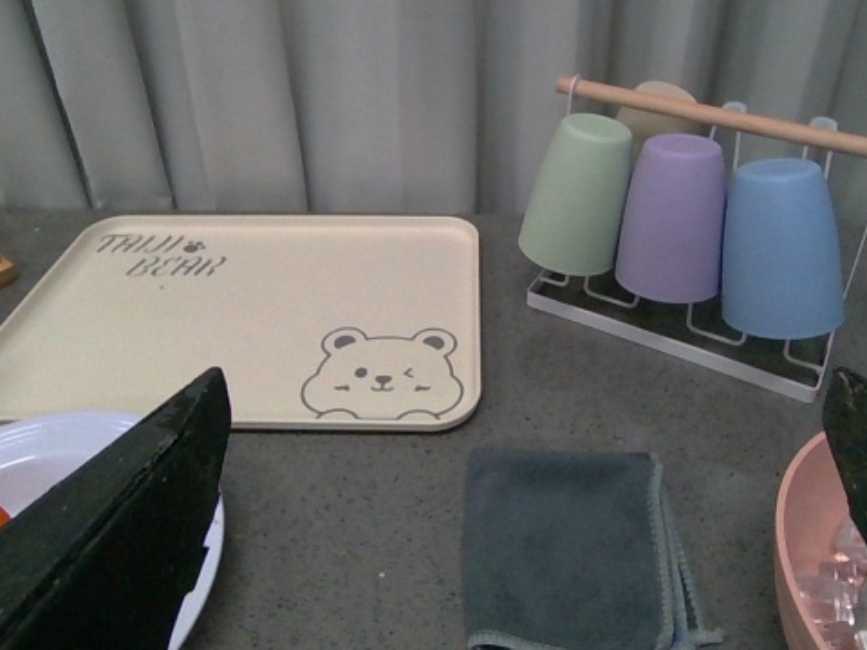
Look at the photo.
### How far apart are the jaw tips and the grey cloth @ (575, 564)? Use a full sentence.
The separation between the fingertips and the grey cloth measures 13.3 inches.

